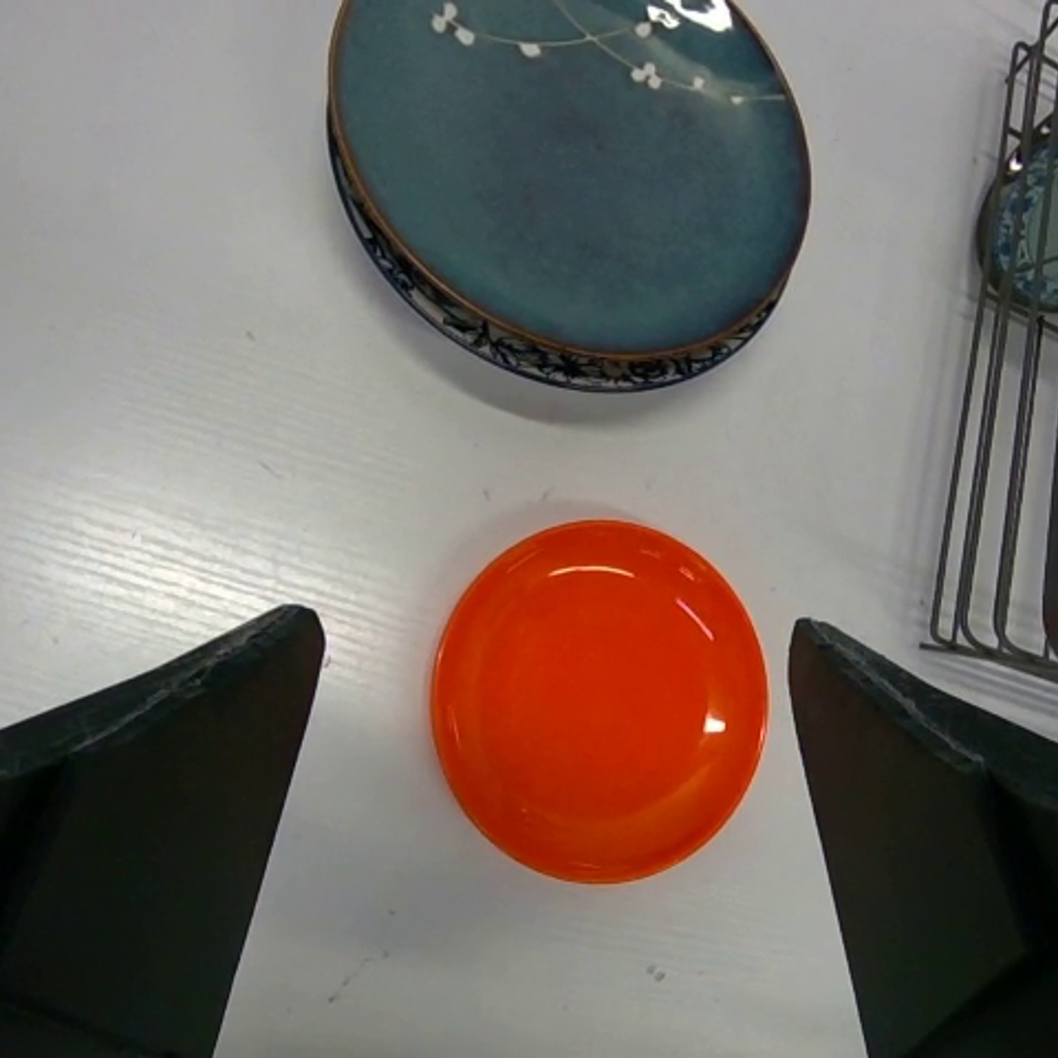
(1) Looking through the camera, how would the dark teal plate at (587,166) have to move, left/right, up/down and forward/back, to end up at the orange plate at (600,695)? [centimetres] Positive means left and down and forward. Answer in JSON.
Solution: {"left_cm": -0.6, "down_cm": 23.0, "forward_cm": -0.8}
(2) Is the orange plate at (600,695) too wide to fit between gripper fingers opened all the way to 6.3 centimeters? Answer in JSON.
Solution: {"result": true}
